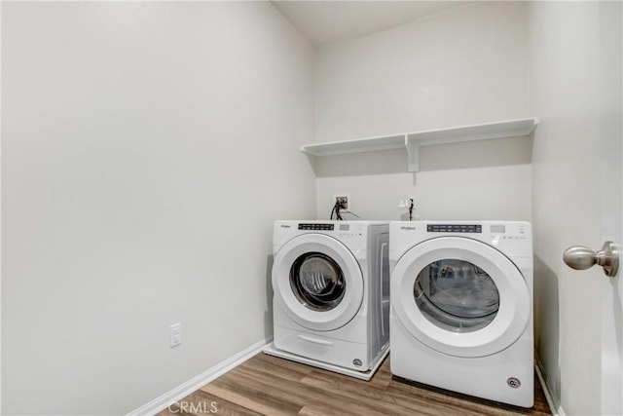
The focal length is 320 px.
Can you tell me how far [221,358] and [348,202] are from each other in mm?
1468

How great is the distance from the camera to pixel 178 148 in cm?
153

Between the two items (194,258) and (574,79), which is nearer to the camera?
(574,79)

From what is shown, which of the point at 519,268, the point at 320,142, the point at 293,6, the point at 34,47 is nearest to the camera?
the point at 34,47

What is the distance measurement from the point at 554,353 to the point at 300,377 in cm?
120

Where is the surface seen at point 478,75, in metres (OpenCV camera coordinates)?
(1.15, -0.91, 2.21)

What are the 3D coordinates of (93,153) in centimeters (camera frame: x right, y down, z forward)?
(-82, -21, 121)

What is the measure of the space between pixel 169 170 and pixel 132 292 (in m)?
0.55

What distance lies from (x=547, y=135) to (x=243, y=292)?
181cm

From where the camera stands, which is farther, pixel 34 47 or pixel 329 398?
pixel 329 398

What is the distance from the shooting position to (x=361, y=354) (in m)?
1.68

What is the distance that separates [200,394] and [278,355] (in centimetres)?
51

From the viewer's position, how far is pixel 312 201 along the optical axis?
106 inches

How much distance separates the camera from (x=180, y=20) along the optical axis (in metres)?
1.56

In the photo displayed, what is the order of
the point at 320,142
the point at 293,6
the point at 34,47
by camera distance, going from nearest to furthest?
the point at 34,47 < the point at 293,6 < the point at 320,142

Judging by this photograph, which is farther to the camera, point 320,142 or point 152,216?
point 320,142

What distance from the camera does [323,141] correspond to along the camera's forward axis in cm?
274

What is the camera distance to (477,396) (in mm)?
1433

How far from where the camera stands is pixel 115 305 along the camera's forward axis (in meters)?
1.27

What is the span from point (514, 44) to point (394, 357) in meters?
2.11

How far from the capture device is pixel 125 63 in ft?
4.31

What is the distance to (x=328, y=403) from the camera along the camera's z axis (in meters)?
1.44

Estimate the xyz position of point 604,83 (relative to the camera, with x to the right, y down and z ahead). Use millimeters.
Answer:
(537, -228, 586)
